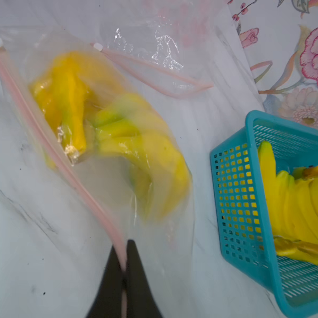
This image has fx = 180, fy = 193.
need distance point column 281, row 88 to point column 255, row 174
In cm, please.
39.2 cm

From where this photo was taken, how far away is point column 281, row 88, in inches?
22.2 in

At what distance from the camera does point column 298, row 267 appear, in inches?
15.5 in

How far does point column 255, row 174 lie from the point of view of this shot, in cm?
29.0 cm

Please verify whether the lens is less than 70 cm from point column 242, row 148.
yes

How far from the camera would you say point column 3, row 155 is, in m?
0.185 m

